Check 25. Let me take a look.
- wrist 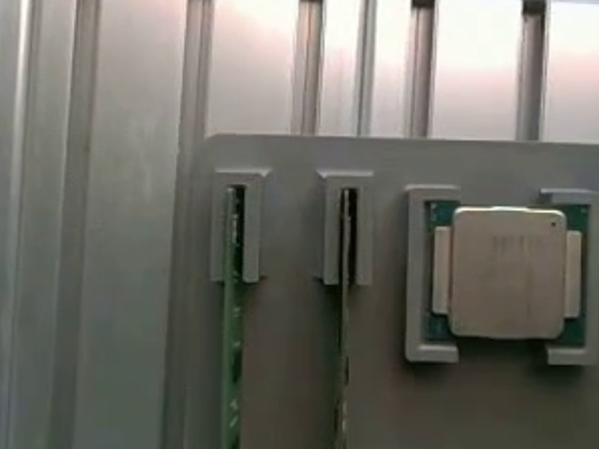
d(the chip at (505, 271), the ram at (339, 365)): 6.4 cm
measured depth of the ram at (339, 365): 27.0 cm
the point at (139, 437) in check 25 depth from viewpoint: 27.8 cm
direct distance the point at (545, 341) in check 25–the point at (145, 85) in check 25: 16.4 cm
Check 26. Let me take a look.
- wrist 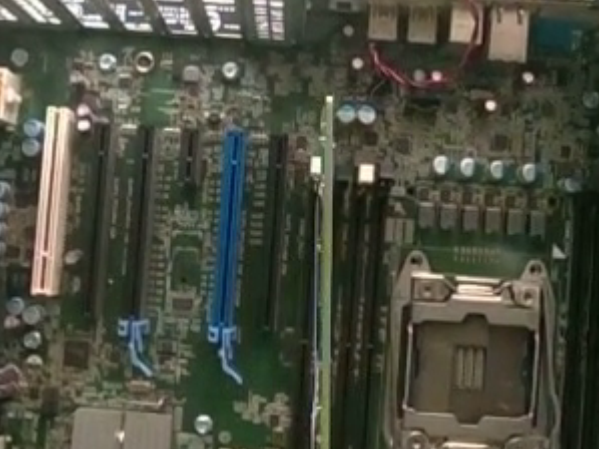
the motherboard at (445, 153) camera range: 37.0 cm
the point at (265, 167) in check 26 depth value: 36.8 cm
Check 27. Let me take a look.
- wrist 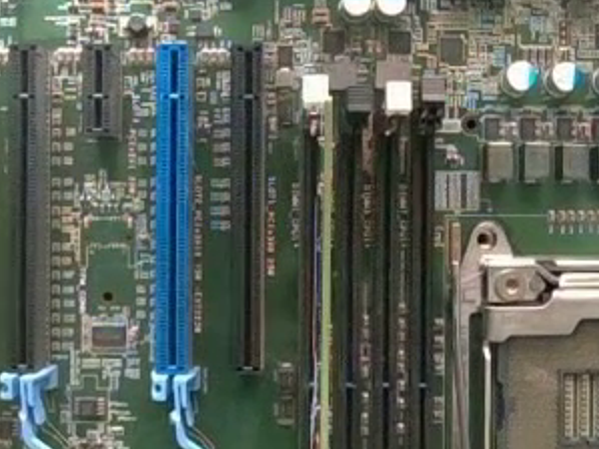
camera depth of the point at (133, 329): 22.5 cm
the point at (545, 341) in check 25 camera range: 26.7 cm
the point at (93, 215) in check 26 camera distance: 36.1 cm
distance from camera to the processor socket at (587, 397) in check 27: 22.5 cm
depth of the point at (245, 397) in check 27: 22.5 cm
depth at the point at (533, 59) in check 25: 28.6 cm
